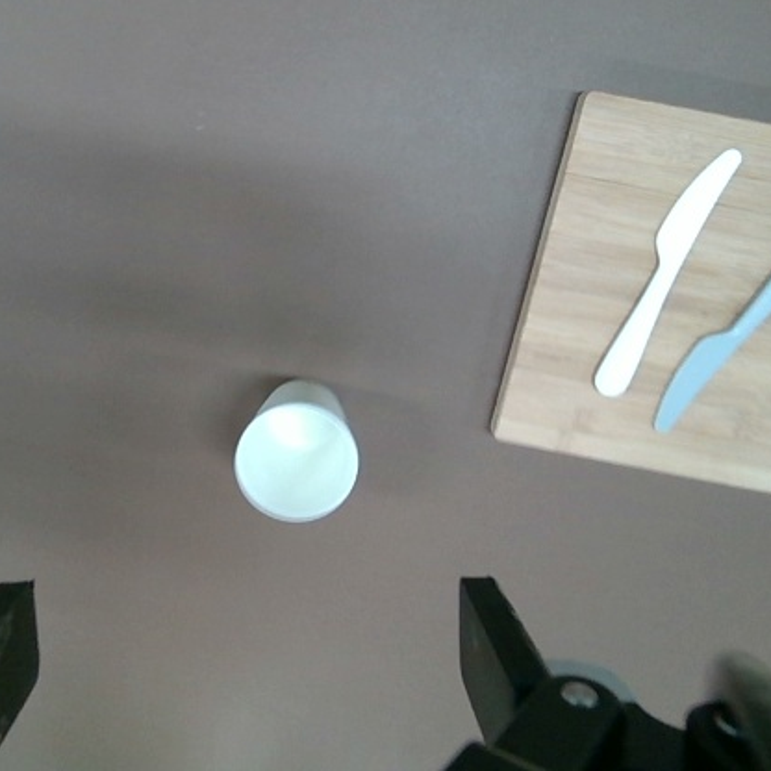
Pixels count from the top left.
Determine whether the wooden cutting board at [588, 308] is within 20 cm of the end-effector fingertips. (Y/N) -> N
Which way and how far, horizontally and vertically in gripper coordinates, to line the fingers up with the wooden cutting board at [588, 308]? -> 21.0 cm right and 3.7 cm up
